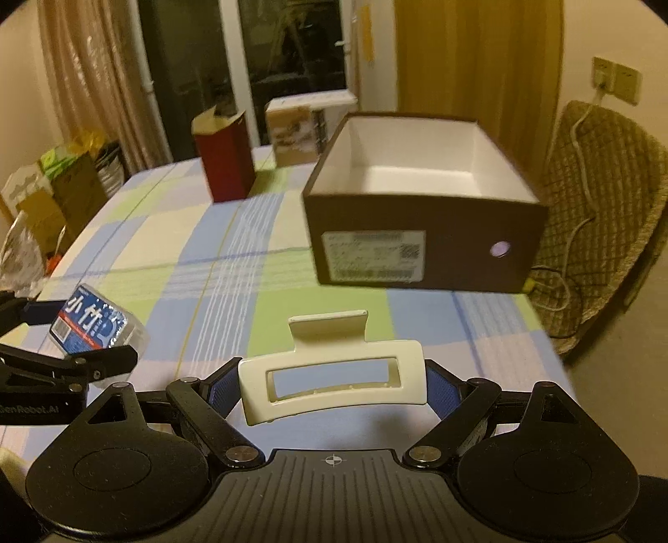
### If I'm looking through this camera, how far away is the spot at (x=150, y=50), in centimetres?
~121.4 centimetres

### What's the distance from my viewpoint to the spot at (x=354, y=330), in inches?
~5.0 inches

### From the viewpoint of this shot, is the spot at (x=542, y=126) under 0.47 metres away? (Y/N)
N

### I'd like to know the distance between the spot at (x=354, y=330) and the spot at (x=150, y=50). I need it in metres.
~2.131 metres

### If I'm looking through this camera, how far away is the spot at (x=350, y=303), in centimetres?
~33.6 centimetres

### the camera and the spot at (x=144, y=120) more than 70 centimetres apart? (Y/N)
Y

